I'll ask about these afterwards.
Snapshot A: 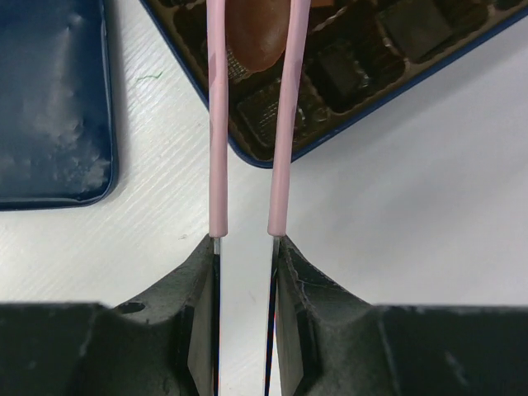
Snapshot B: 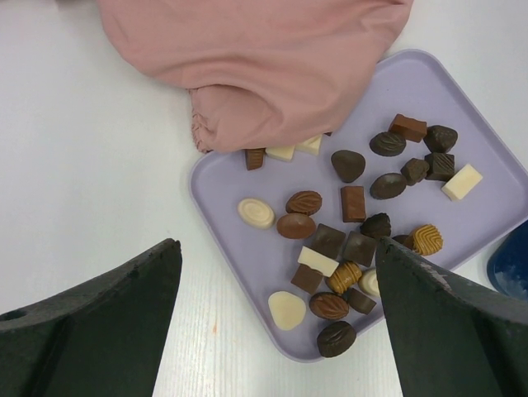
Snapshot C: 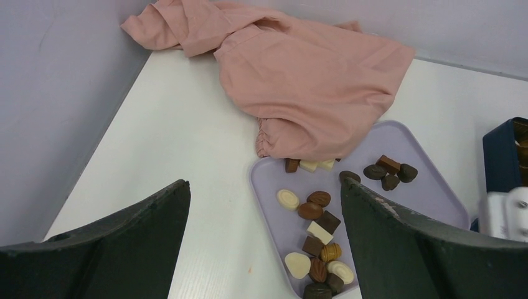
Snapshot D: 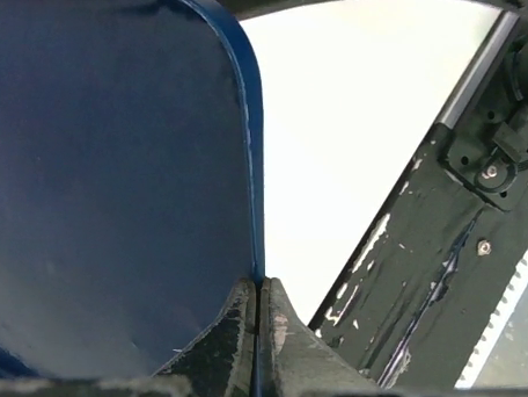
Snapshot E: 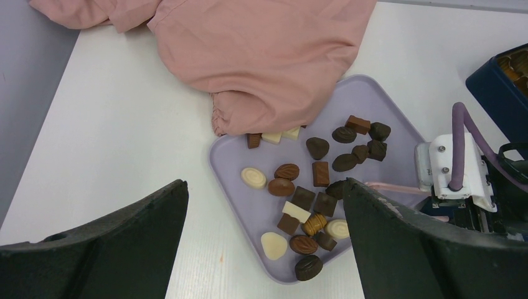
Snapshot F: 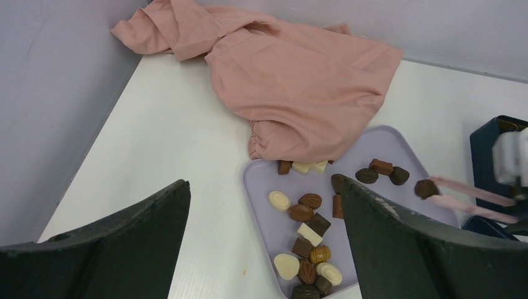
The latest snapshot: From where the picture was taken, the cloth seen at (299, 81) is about 48.1 cm away.
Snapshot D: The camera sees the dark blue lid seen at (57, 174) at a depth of 16.3 cm.
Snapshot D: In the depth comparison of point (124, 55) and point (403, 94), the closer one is point (124, 55).
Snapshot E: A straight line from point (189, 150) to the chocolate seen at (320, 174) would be 19.2 cm long.
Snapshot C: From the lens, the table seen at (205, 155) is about 44.0 cm away.
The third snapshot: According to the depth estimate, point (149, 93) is 49.2 cm from the camera.
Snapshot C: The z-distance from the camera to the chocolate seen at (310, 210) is 38.9 cm.
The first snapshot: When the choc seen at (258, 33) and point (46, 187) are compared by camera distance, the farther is point (46, 187).
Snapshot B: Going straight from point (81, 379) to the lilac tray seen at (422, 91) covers 40.7 cm.
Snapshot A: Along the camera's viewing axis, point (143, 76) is 22.2 cm out.
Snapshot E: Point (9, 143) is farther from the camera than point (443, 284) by 31.4 cm.
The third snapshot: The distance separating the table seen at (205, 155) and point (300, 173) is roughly 15.6 cm.
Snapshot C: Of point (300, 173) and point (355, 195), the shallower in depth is point (355, 195).
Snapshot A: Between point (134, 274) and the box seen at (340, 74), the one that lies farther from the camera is point (134, 274).
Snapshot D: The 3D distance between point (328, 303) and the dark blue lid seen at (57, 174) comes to 21.2 cm.
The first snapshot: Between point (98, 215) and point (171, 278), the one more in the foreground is point (171, 278).
